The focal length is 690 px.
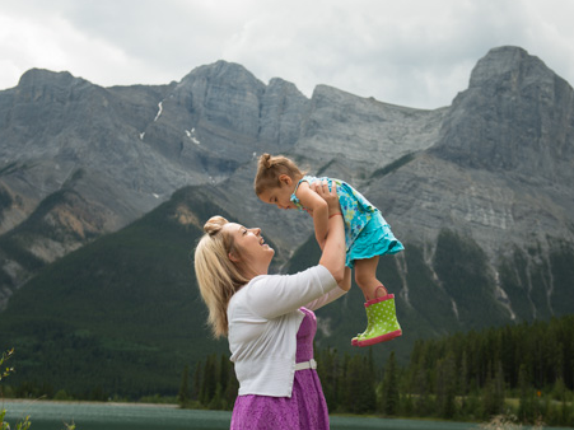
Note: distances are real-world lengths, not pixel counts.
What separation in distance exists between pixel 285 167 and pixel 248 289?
1.07 m

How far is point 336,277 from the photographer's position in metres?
4.50

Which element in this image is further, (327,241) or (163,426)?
(163,426)

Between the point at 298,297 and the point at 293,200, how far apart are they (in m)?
0.95

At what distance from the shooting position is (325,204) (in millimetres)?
4664

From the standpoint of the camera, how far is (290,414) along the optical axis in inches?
183

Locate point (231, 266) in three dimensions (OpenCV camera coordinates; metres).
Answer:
(-0.40, 0.37, 5.03)

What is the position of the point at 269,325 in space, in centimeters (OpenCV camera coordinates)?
(-12, 75, 474)

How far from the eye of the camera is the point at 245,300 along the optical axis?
4.75 meters

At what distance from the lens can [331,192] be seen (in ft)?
15.9

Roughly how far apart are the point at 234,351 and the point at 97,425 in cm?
6889

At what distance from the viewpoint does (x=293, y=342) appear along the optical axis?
4.74 metres

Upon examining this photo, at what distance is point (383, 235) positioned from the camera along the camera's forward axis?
5167mm

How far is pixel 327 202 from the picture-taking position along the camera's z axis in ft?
15.8

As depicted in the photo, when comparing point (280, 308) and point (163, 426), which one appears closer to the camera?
point (280, 308)

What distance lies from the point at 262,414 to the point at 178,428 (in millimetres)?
65057

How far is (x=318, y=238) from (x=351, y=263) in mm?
803

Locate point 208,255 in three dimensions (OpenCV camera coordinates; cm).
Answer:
(-56, 29, 499)

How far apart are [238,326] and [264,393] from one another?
48 centimetres

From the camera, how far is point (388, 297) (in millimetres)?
5424
